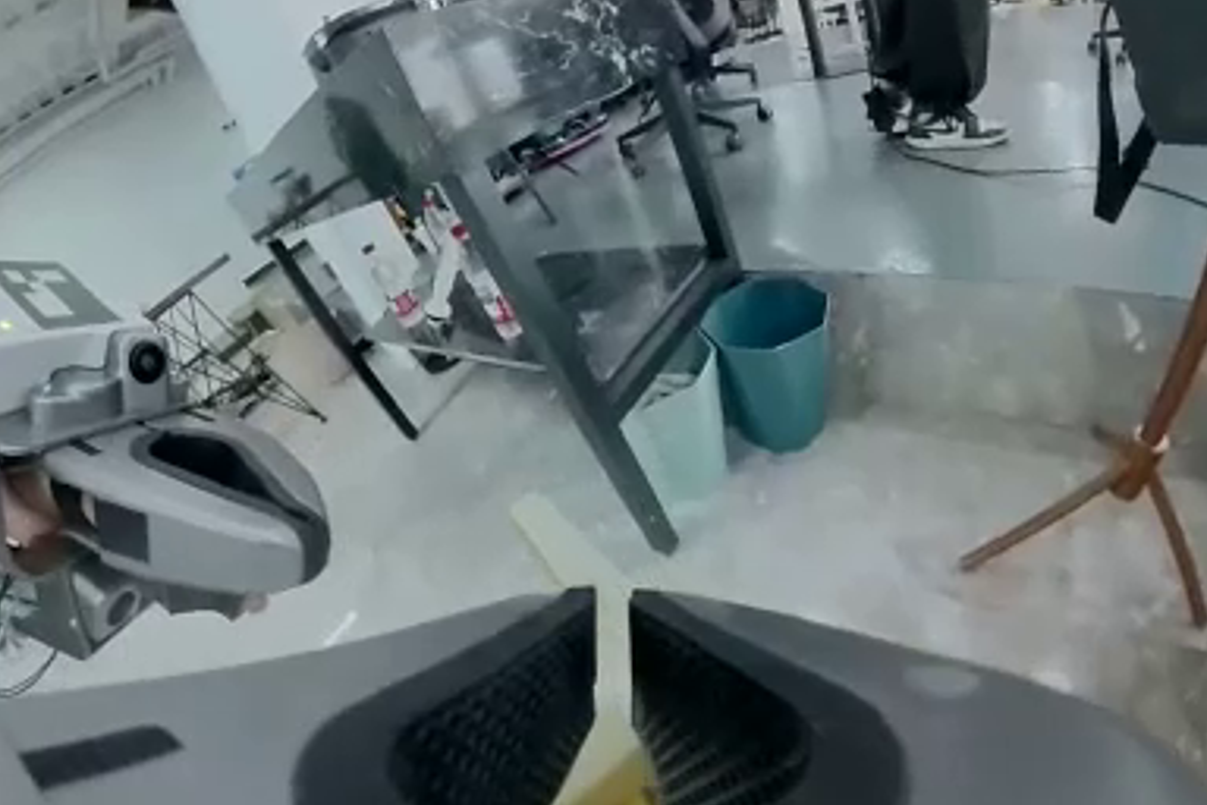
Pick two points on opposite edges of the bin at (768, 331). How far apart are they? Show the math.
Real size ≈ 18.1 cm
Edges: (724, 364), (828, 364)
Apparent size = 828 − 724 = 104 px
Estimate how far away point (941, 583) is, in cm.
60.9
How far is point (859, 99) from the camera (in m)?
1.715
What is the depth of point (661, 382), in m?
0.763
